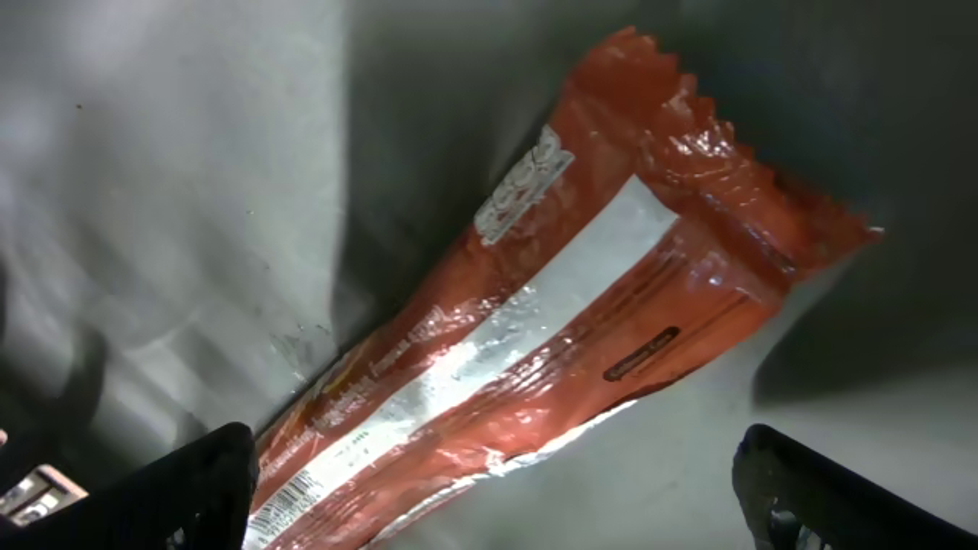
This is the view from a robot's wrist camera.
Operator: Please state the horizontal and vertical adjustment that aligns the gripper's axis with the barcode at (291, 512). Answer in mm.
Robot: 50 left, then 36 down
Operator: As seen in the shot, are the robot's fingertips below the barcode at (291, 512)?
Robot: no
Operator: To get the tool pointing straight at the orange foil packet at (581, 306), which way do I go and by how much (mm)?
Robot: 15 right, then 34 up
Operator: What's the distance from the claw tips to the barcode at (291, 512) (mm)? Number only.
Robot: 63
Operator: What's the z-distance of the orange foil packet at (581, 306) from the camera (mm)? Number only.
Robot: 77
